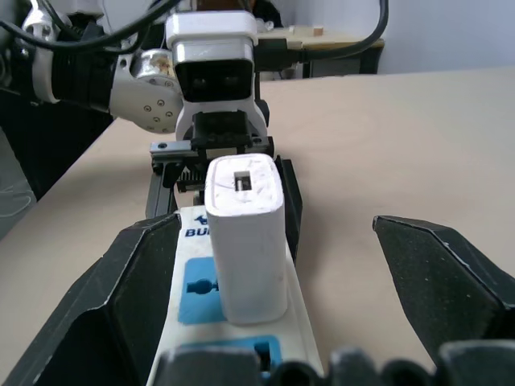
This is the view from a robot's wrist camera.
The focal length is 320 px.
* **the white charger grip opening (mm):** 24
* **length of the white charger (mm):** 63
